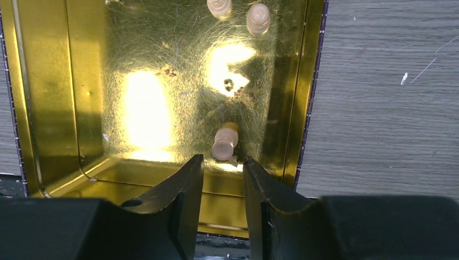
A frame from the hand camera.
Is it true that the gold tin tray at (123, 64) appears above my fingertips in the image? yes
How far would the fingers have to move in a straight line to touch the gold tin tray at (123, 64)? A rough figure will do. 11 centimetres
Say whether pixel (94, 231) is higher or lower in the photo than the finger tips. lower
